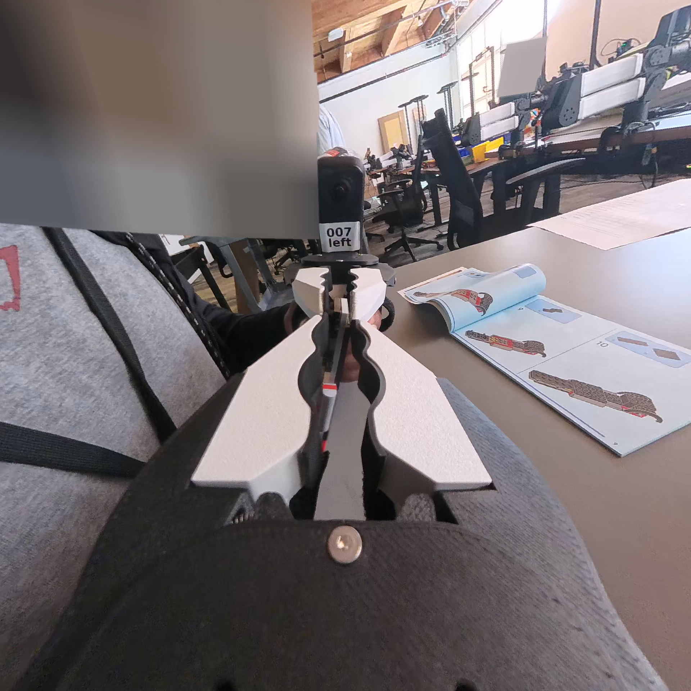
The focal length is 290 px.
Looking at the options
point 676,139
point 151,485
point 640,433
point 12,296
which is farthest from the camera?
point 676,139

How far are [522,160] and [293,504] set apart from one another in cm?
187.4

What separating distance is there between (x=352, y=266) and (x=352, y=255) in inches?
1.21

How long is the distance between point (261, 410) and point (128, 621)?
0.046 metres

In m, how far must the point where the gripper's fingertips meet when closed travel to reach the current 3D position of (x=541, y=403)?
0.200

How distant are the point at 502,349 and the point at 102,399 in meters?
0.342

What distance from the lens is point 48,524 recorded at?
132 mm

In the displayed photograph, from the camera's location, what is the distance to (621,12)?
3.299 meters

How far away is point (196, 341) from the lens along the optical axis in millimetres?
304

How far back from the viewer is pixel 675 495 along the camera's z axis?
0.168 metres

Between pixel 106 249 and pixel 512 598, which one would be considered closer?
pixel 512 598

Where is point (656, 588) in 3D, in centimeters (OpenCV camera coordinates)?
(15.2, 11.8, 14.1)

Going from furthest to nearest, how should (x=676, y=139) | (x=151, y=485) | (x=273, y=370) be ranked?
(x=676, y=139), (x=273, y=370), (x=151, y=485)

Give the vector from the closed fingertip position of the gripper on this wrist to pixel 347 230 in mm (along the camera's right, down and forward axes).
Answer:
(3, -97, 127)

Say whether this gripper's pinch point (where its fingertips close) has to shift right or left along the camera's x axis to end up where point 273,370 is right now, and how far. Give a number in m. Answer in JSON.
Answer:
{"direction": "left", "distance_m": 0.023}

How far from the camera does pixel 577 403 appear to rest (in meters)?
0.232

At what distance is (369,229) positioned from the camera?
14.174ft

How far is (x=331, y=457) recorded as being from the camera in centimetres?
26.4

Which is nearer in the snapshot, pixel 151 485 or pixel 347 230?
pixel 151 485

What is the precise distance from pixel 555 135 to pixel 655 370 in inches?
70.37

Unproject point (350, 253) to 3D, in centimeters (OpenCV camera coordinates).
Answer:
(0.5, -9.2, 29.0)

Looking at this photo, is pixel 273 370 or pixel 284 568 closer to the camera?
pixel 284 568

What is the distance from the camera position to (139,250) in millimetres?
285

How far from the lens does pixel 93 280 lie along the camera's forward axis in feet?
0.662

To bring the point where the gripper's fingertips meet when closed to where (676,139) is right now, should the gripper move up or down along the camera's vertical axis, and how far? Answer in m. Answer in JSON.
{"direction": "up", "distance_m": 0.616}

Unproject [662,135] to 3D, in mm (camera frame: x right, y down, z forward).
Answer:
(934, -620, 855)

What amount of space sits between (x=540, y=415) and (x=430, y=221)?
451.2 cm
